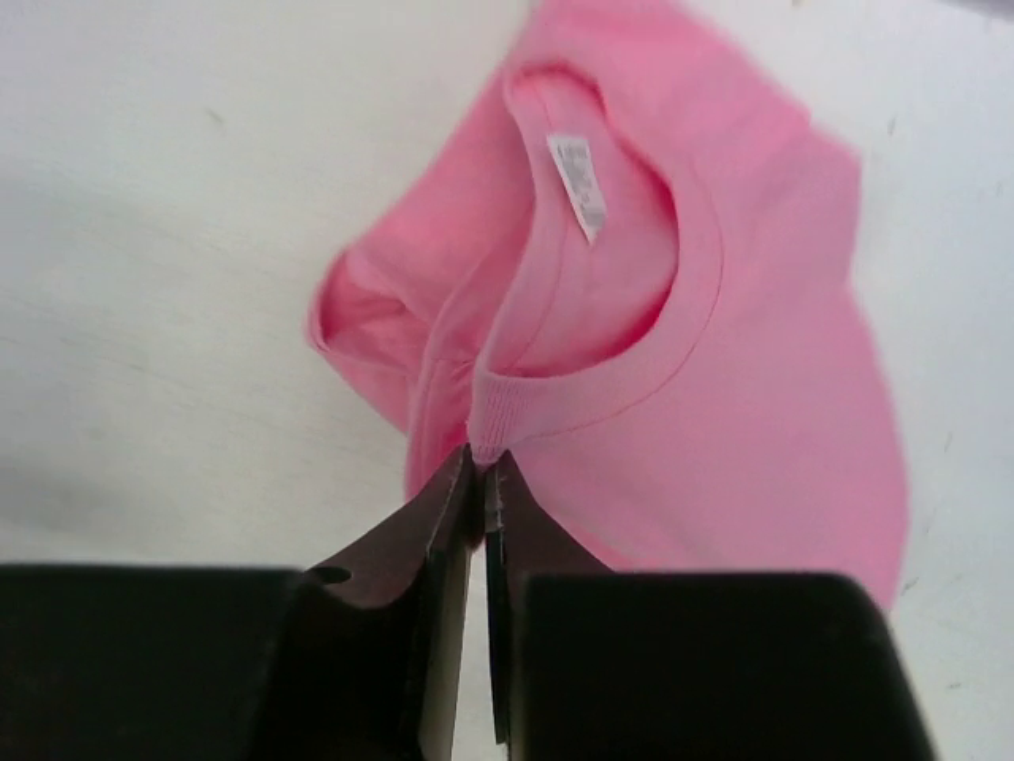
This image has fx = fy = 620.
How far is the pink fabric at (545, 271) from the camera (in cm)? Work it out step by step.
Actual span ≈ 24.7 cm
Edge pixels: (352, 245), (858, 314)
Apparent span = sqrt((858 - 352)^2 + (314 - 245)^2) = 511 px
Depth = focal length * actual span / apparent span = 620 * 24.7 / 511 = 30.0 cm
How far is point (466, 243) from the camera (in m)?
0.276
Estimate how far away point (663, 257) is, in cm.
26.6
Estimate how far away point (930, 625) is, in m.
0.321
